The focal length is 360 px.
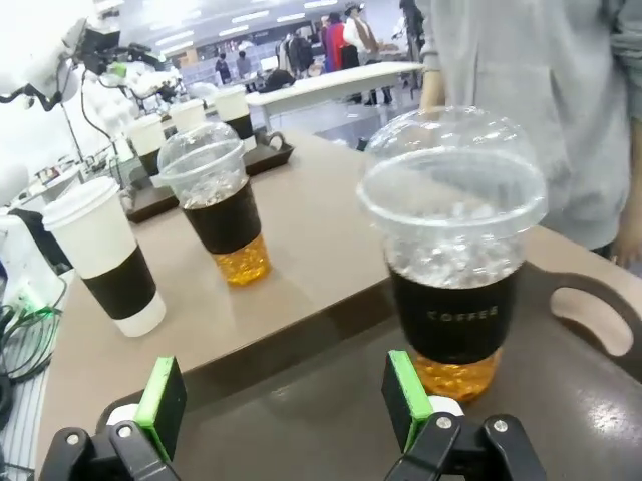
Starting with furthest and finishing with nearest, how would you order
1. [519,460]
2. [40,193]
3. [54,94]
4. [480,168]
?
[40,193] → [54,94] → [480,168] → [519,460]

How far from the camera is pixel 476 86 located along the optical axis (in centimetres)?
45.9

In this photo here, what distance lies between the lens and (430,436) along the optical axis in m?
0.080

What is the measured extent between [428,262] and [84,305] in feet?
1.608

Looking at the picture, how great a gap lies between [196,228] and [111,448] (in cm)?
30.2

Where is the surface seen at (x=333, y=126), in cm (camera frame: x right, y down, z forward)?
(16.3, -164.7, 466.0)

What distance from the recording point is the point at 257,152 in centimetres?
86.0

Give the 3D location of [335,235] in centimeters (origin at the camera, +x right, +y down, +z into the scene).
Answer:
(1.8, -1.7, 44.8)

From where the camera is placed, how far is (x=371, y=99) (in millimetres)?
5251

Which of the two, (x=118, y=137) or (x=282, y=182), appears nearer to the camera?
(x=282, y=182)

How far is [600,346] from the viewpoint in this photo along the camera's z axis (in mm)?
211

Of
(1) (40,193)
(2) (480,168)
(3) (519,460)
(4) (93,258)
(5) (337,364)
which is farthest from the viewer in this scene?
(1) (40,193)

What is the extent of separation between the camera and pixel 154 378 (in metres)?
0.103

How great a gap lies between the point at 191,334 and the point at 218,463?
0.157 meters

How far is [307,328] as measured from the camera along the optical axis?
0.284 m

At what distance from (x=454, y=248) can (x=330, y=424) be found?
0.509 ft

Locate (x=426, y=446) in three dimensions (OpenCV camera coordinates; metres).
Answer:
(0.026, 0.048, 0.077)

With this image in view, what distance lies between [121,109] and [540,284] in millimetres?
2730

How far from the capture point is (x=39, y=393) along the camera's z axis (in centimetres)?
49.1

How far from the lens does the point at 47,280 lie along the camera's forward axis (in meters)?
0.736

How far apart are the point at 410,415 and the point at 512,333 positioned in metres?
0.204

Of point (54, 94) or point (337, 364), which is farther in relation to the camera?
point (54, 94)

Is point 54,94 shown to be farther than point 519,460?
Yes
